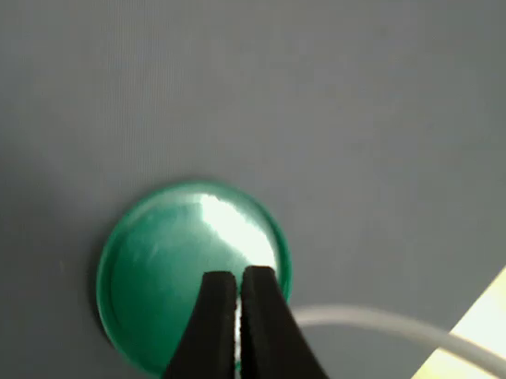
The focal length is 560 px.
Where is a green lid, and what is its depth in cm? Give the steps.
Pixel: (193, 229)
Endpoints: (101, 316), (270, 216)
Span in pixels = √((270 − 101)² + (316 − 216)²) = 196 px
Real span ≈ 8.5 cm
Distance = focal length × real span / span in pixels = 560 × 8.5 / 196 = 24.3 cm
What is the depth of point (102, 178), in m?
0.241
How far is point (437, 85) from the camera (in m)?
0.263
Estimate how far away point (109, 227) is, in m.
0.243
